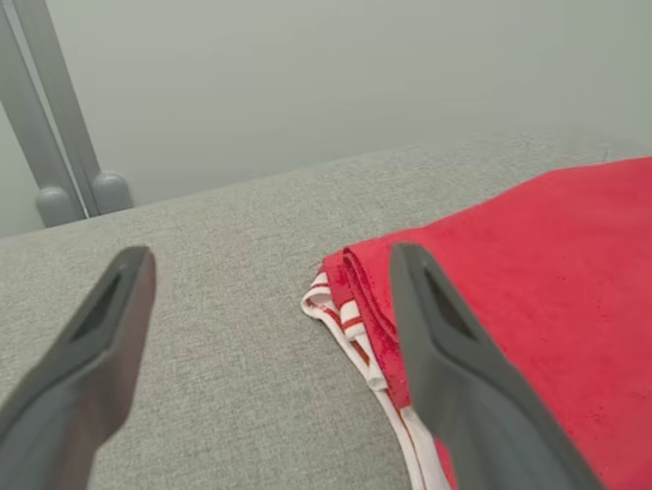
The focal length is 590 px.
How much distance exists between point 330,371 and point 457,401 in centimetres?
19.9

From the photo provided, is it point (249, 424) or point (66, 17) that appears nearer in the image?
point (249, 424)

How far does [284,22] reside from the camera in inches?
24.41

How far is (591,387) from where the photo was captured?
213 mm

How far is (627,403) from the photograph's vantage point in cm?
20.5

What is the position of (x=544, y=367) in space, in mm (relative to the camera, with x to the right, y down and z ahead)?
(77, 43, 224)

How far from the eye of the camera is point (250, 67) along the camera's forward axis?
2.100 ft

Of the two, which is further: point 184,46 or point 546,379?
point 184,46

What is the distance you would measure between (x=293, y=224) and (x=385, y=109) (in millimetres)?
398

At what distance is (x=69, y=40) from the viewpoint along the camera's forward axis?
22.22 inches

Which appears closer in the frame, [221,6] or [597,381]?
[597,381]

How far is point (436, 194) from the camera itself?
38.9cm

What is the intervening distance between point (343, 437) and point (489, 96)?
0.603m

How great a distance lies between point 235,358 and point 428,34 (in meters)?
0.519

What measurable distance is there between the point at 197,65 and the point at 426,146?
300mm

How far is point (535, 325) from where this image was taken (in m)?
0.240

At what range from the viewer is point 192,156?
27.11 inches

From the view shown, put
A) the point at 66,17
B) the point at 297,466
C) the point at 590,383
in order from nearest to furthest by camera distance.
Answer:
the point at 590,383
the point at 297,466
the point at 66,17

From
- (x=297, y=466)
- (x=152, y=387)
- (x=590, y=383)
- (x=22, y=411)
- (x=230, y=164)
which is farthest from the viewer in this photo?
(x=230, y=164)

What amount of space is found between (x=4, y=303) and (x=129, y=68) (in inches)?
14.16

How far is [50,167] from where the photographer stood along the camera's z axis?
0.641 metres

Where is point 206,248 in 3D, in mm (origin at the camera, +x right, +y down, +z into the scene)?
(-73, 2, 354)

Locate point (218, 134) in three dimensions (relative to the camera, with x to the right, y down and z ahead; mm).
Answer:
(-126, -130, 680)
